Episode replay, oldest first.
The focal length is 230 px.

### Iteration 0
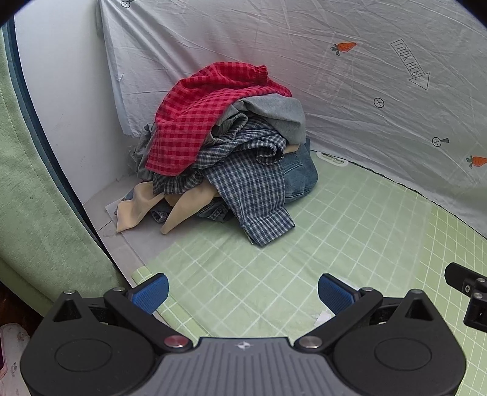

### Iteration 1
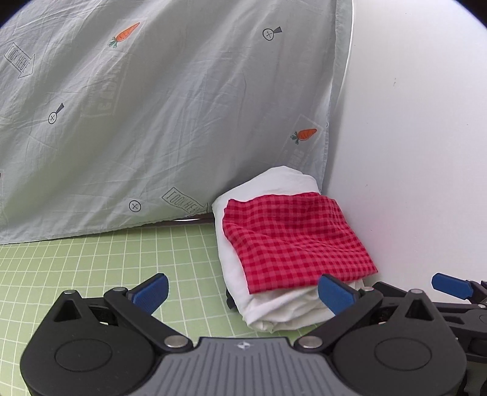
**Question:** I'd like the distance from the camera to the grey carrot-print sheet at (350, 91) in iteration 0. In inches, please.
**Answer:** Roughly 19.6 inches.

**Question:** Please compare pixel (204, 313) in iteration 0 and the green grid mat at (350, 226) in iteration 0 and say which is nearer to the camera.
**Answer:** Pixel (204, 313) in iteration 0 is closest.

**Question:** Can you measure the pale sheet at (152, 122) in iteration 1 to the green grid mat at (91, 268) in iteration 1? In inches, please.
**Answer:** My estimate is 13.3 inches.

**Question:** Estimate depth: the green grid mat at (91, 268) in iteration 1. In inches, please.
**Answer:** It's 16.0 inches away.

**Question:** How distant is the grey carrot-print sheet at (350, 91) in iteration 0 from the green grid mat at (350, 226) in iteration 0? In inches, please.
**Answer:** ~14.5 inches

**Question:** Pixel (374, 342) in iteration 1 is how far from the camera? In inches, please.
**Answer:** Roughly 2.1 inches from the viewpoint.

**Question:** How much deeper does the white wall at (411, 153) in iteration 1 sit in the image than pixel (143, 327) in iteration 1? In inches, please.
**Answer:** 9.9 inches, approximately.

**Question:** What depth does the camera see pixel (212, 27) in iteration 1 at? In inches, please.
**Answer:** Roughly 12.8 inches.

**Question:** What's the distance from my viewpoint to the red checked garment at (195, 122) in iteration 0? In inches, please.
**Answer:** Close to 14.9 inches.

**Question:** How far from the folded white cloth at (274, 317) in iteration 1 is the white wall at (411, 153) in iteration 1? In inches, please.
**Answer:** ~14.5 inches

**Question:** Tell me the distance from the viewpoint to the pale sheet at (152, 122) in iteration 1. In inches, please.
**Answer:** Estimated at 16.1 inches.

